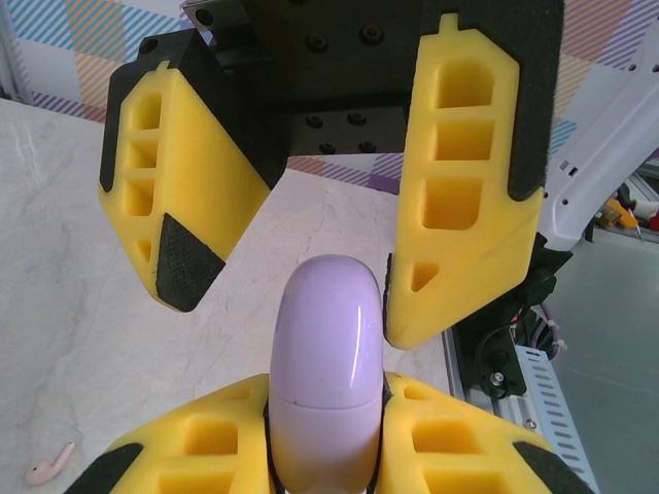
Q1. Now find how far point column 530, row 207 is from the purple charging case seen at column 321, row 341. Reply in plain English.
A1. The purple charging case seen at column 321, row 341 and point column 530, row 207 sit about 4 cm from each other.

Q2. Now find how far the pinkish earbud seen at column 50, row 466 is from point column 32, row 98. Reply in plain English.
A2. Point column 32, row 98 and the pinkish earbud seen at column 50, row 466 sit about 68 cm from each other.

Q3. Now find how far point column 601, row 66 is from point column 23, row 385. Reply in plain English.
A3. Point column 23, row 385 and point column 601, row 66 sit about 80 cm from each other.

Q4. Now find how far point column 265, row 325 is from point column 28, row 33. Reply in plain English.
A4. Point column 28, row 33 and point column 265, row 325 sit about 63 cm from each other.

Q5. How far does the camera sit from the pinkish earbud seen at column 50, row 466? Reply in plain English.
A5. From where the picture was taken, the pinkish earbud seen at column 50, row 466 is about 29 cm away.

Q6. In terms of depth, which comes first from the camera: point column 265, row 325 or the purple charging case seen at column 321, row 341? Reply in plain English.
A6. Measured from the camera, the closer of point column 265, row 325 and the purple charging case seen at column 321, row 341 is the purple charging case seen at column 321, row 341.

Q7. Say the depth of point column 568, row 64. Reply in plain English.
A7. The camera's distance to point column 568, row 64 comes out to 59 cm.

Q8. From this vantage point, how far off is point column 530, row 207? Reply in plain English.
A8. The range from the camera to point column 530, row 207 is 7 cm.

